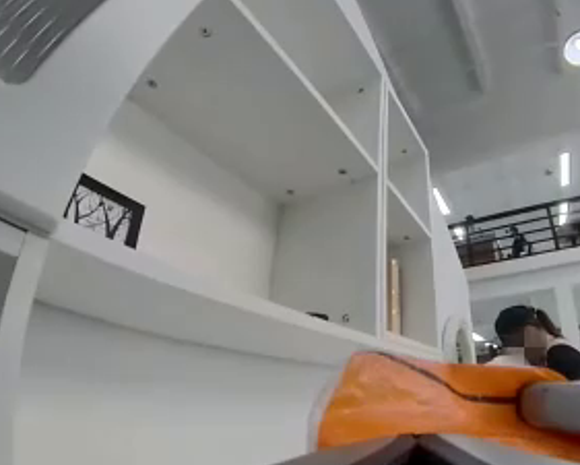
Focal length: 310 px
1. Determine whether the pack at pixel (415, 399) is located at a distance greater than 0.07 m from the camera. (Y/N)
Y
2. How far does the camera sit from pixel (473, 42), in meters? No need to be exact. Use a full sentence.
The depth of pixel (473, 42) is 3.31 m.
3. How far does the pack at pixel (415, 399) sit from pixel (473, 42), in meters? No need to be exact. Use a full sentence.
The actual distance between pixel (473, 42) and the pack at pixel (415, 399) is close to 4.64 m.
